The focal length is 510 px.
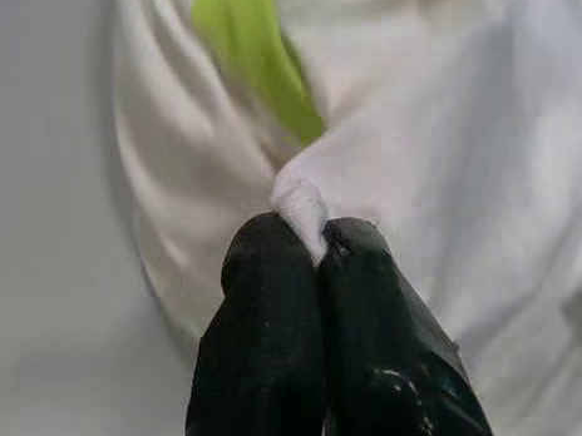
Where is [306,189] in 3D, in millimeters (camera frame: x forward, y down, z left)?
(93, -5, -3)

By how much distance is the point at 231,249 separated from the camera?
84mm

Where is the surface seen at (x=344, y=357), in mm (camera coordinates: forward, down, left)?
(65, 18, -7)

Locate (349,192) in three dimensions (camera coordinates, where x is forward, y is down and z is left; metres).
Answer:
(0.109, -0.005, -0.012)

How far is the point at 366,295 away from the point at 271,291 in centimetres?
1.3

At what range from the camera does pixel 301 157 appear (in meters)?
0.104

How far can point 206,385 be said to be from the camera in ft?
0.204

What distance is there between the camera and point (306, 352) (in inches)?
2.51

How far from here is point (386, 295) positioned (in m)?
0.070

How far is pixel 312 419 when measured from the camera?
2.50 inches

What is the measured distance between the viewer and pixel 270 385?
0.059 metres

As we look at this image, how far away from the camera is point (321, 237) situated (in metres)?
0.083

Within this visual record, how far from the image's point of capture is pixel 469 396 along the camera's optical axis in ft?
0.209
